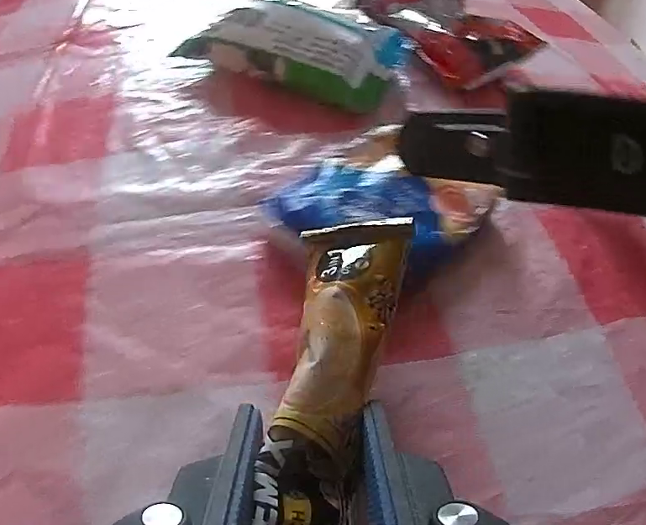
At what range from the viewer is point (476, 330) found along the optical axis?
0.512 ft

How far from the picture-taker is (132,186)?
0.626 feet

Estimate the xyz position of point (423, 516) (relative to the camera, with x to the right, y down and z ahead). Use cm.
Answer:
(1.7, 4.1, 7.6)

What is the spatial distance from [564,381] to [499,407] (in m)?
0.03

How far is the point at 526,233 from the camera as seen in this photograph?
186 mm

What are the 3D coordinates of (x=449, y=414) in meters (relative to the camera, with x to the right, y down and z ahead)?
(0.035, 0.042, 0.137)

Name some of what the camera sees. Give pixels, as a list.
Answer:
- tissue pack (378, 212)

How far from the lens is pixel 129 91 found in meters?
0.24

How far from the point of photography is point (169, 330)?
0.491ft

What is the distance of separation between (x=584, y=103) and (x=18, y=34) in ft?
1.20

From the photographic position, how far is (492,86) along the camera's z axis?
257 mm

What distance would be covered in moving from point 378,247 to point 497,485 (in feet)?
0.23

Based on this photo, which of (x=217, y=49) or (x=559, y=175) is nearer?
(x=559, y=175)

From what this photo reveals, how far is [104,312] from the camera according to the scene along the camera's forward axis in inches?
5.99

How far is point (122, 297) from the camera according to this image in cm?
15.6

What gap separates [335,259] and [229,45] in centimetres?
15.2

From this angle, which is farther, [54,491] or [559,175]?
[54,491]

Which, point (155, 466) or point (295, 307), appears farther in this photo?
point (295, 307)
